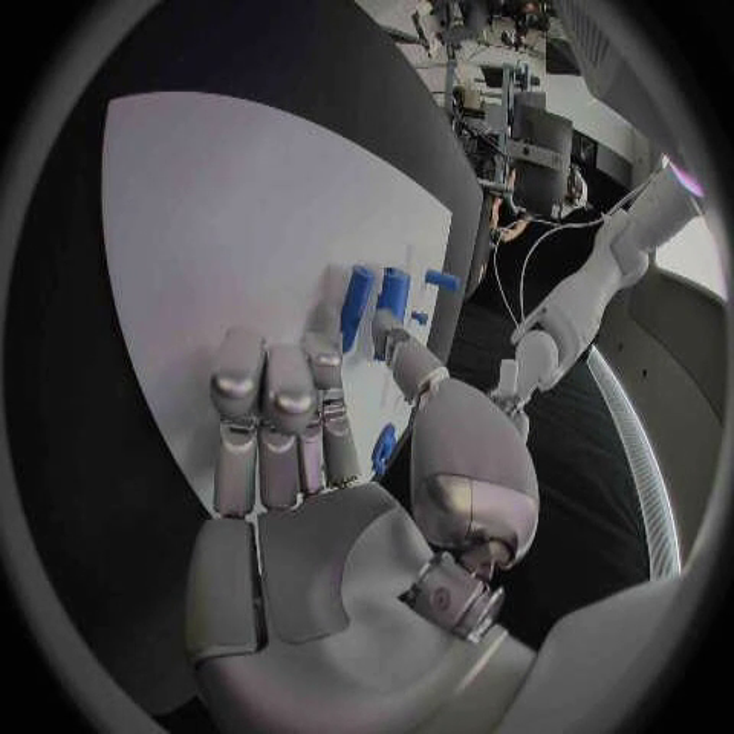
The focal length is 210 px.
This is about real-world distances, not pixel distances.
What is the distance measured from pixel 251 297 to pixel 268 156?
0.055 metres

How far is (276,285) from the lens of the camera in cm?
9.9

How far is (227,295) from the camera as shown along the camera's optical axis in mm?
79

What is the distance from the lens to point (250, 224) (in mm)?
76

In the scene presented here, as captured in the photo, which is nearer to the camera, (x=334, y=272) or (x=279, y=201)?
(x=279, y=201)

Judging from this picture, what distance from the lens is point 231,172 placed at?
0.060 metres

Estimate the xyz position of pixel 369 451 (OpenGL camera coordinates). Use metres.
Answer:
(0.013, -0.107, -0.310)

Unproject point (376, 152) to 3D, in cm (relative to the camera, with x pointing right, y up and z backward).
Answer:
(1.2, 13.0, -12.3)

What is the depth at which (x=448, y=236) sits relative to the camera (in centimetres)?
31.5

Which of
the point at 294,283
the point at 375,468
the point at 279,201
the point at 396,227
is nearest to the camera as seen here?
the point at 279,201

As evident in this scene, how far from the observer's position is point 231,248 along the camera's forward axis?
0.073 meters

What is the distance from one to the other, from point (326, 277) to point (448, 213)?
268mm

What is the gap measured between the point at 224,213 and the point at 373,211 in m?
0.110

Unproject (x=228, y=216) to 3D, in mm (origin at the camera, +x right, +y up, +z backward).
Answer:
(-56, 50, -67)

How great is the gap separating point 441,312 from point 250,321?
0.414 meters

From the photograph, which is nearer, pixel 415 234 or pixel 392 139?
pixel 392 139

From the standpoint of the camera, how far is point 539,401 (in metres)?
1.235

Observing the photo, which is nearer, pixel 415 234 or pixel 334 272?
pixel 334 272

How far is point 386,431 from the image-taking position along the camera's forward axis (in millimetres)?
328

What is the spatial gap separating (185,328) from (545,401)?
1.928 m

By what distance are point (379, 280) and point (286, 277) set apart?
96 mm

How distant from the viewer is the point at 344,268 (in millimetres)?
137

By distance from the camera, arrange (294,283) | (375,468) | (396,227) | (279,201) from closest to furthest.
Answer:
(279,201) < (294,283) < (396,227) < (375,468)
